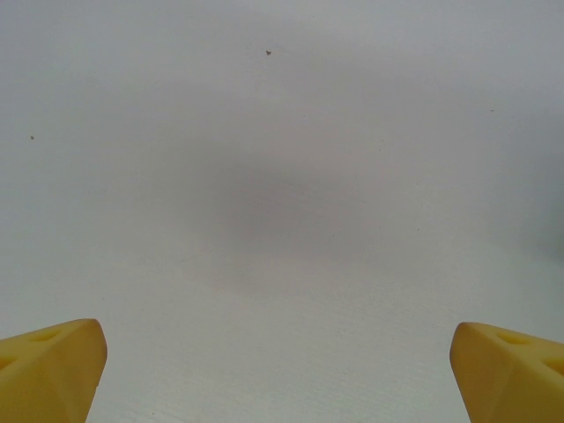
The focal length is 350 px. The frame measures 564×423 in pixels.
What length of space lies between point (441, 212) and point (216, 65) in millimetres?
208

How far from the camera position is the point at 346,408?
0.217 m

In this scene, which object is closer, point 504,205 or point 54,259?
point 54,259

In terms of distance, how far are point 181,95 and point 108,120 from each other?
57 mm

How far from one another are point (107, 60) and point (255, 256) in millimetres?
193

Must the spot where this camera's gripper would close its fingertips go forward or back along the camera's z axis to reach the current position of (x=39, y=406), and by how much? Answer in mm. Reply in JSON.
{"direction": "back", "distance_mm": 24}

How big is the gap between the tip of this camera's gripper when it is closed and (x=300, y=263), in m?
0.147

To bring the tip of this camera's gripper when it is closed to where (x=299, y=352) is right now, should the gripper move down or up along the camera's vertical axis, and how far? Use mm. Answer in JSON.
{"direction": "down", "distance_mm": 57}

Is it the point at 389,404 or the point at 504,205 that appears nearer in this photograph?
the point at 389,404

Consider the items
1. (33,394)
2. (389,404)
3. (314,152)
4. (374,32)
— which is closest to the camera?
(33,394)

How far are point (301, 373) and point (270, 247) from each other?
84 mm

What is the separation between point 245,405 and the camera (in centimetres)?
21.4

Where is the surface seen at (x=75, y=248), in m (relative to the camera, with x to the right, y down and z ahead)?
(-0.137, 0.025, 0.230)

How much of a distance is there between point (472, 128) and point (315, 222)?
15.4 cm

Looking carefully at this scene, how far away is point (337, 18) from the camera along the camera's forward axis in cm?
29.6

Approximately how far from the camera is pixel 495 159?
27.2cm

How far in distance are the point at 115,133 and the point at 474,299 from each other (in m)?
0.285

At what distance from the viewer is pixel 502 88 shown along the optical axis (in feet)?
0.952

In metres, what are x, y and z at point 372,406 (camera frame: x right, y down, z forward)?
(0.060, 0.124, 0.219)

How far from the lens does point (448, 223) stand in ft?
0.835

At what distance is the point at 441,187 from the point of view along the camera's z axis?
0.262 meters

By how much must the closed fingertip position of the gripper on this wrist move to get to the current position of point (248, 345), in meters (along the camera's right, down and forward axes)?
(-0.021, 0.052, 0.130)

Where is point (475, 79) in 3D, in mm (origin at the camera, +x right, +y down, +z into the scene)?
(167, -112, 291)

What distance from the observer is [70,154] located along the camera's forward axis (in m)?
0.247

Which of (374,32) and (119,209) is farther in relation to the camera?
(374,32)

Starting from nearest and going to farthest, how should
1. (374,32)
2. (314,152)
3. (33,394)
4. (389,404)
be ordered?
(33,394) < (389,404) < (314,152) < (374,32)

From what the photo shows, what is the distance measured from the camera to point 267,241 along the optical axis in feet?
0.791
